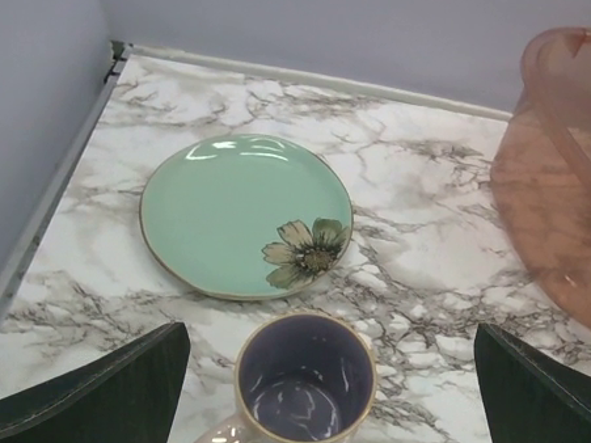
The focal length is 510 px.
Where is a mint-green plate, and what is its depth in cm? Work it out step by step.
Location: (245, 214)
Endpoints: (140, 217), (351, 217)
Apparent size = 351 - 140 = 211 px
True size ≈ 19.7 cm
Distance = focal length · true size / apparent size = 510 · 19.7 / 211 = 47.6 cm
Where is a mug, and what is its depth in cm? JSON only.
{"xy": [305, 376], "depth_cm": 37.7}
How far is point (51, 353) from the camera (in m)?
0.40
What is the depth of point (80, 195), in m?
0.49
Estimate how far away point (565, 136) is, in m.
0.41
